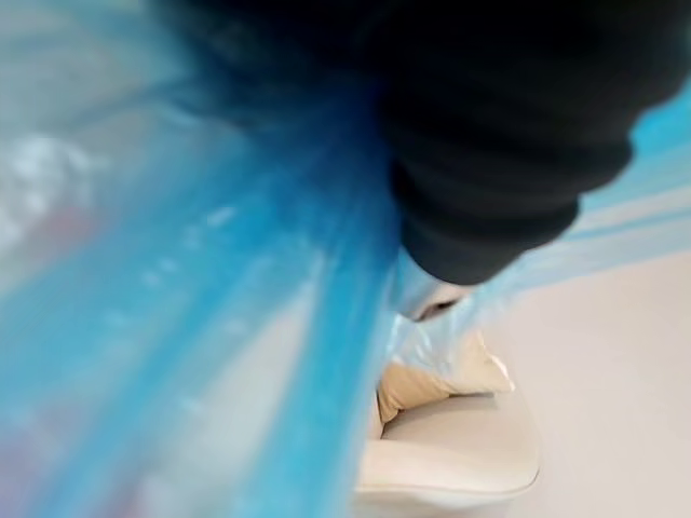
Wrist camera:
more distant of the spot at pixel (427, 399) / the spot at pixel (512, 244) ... the spot at pixel (427, 399)
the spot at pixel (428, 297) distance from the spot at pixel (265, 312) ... 4.7 centimetres
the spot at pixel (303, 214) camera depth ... 9.0 centimetres
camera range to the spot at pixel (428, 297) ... 9.8 centimetres
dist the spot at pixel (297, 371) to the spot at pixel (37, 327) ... 5.8 centimetres
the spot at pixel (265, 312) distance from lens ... 8.9 centimetres
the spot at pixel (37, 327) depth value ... 7.0 centimetres
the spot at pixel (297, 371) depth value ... 8.8 centimetres
